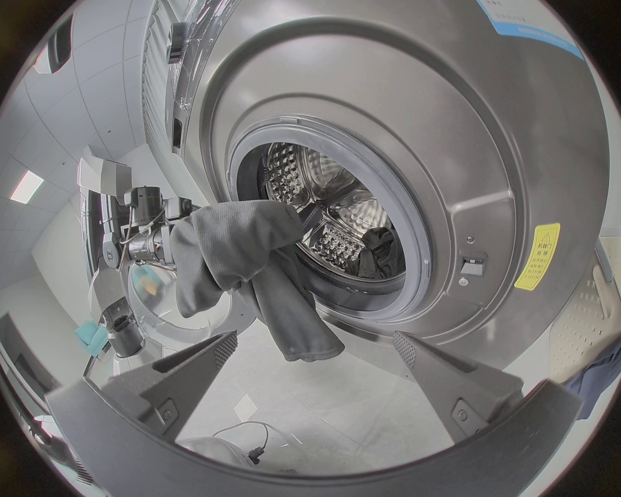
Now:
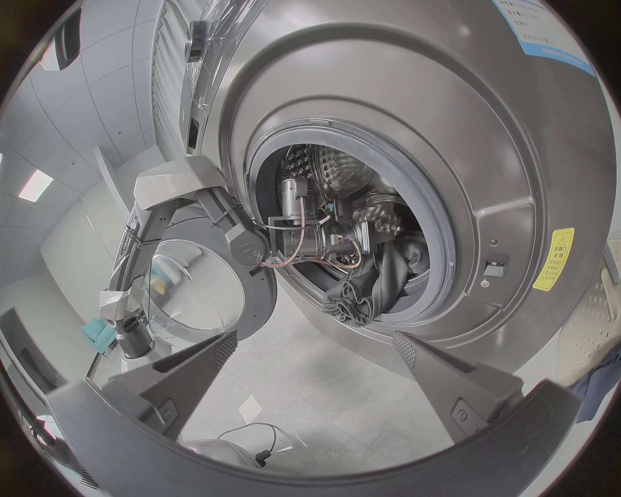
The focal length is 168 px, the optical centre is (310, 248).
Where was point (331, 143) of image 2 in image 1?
[301, 141]
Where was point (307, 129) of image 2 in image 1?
[279, 127]
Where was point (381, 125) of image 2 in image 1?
[349, 120]
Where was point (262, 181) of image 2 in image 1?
[244, 180]
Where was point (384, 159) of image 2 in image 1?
[352, 156]
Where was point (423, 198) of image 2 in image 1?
[393, 194]
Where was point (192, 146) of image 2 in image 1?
[177, 145]
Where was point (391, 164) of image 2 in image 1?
[360, 160]
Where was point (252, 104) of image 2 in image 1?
[229, 104]
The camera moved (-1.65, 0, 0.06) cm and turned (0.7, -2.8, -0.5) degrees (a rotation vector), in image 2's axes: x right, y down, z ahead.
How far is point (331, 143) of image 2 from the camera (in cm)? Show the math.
In image 1: (301, 141)
Lens distortion: too large to triangulate
Estimated depth ≈ 11.9 cm
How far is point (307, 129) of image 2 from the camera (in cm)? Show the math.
In image 1: (279, 127)
Lens distortion: too large to triangulate
Estimated depth ≈ 12.3 cm
